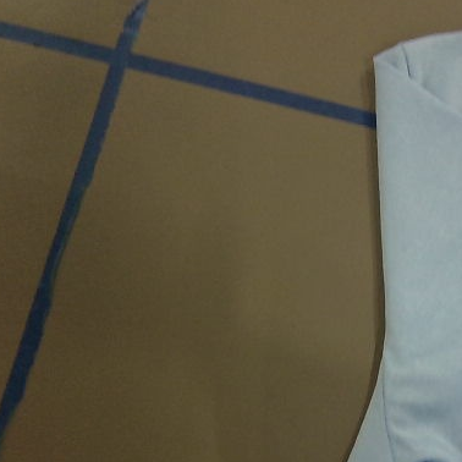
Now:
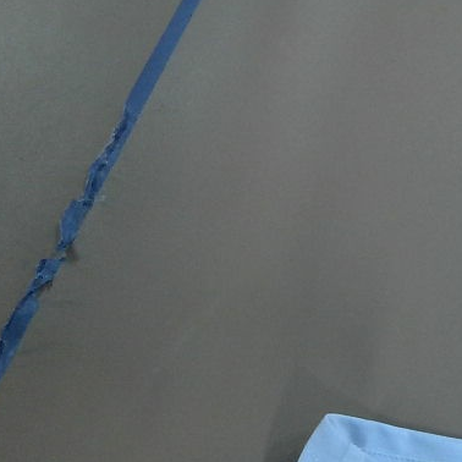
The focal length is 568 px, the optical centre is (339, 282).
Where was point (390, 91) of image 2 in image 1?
out of view
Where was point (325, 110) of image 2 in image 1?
out of view
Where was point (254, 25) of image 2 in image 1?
out of view
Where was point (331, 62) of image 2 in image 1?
out of view
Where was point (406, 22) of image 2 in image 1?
out of view
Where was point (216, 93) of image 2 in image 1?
out of view
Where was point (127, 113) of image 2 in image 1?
out of view
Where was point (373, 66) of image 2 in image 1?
out of view
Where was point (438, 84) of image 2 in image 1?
out of view
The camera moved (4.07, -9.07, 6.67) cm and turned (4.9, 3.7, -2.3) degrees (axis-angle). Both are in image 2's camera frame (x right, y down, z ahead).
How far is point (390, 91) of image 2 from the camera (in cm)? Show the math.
Match in image 1: out of view, so can't triangulate
Depth by eye ≈ 31.8 cm
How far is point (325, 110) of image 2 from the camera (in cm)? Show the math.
Match in image 1: out of view, so can't triangulate
Depth by eye ≈ 30.9 cm
